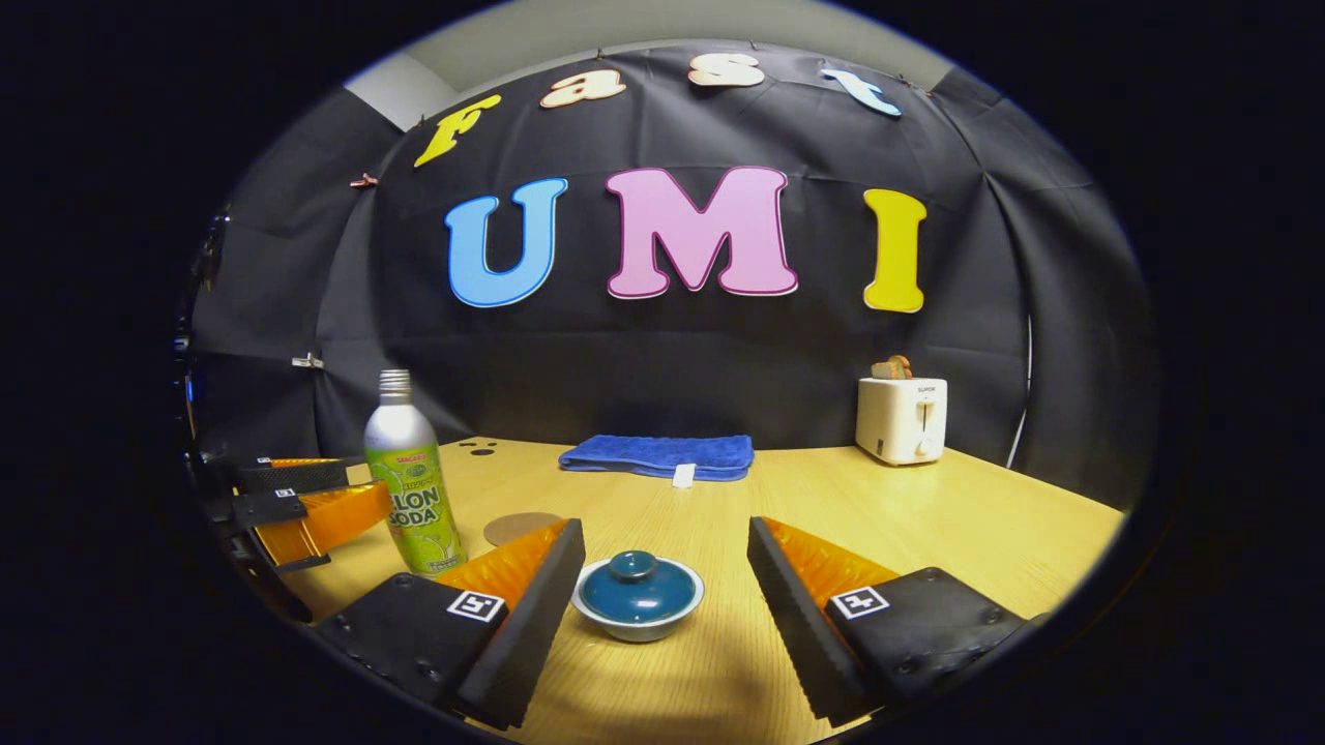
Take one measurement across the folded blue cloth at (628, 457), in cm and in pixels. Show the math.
Real size ≈ 35.3 cm
Edge pixels: (560, 457), (752, 457)
Size in the image = 752 - 560 = 192 px
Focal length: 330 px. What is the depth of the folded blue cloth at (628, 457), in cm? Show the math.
Depth = focal length × real size / size in the image = 330 × 35.3 / 192 = 60.7 cm
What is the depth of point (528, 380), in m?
0.72
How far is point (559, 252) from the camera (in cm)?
62.4
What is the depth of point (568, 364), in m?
0.70
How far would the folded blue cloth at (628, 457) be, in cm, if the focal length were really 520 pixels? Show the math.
Depth = focal length × real size / size in the image = 520 × 35.3 / 192 = 95.6 cm
